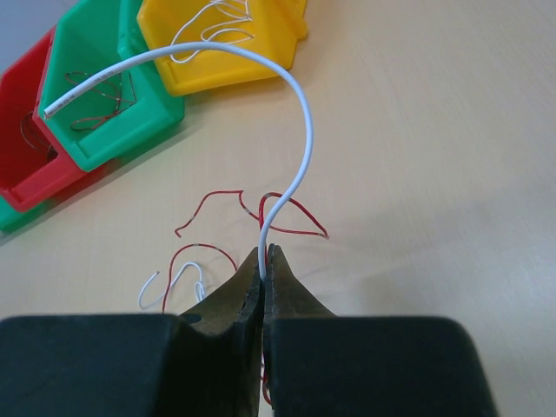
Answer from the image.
### what depth is pixel (442, 246) at
Measure in millimeters. Leave out the unit.
179

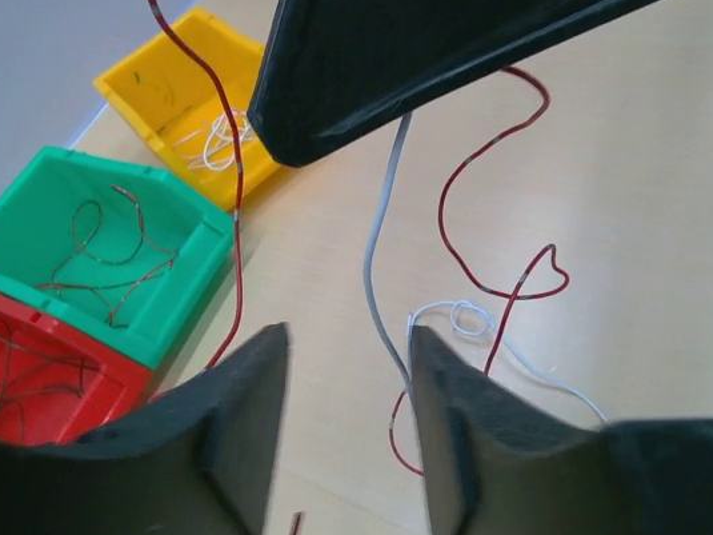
### what depth is pixel (31, 3) at
Measure in millimeters. Leave out the unit.
507

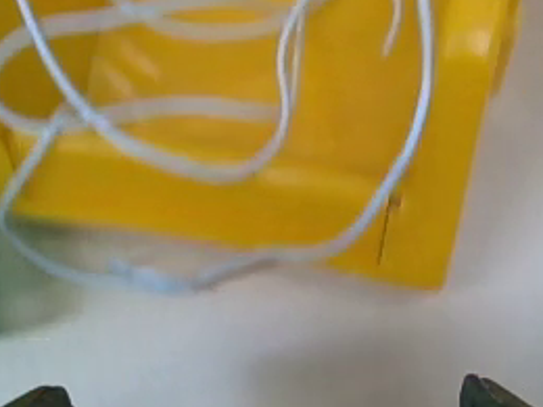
### what depth is pixel (42, 245) at
Measure in millimeters. Leave out the unit.
238

